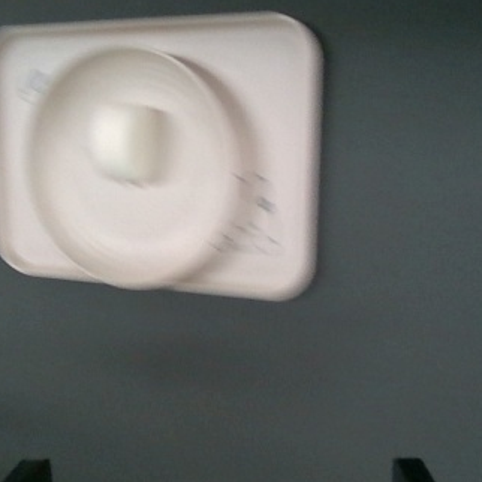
If this photo were printed on thin paper, held up to a light and viewed from the back, on which side would the bun be: left or right?
right
Would the plate at x=66, y=199 fit inside a box that only just holds the bun?
no
Does a leftward nudge carry the bun away from the centre or toward the centre of the image?
away from the centre
Could a hand that only just wraps around the bun manage to wrap around the plate at x=66, y=199?
no
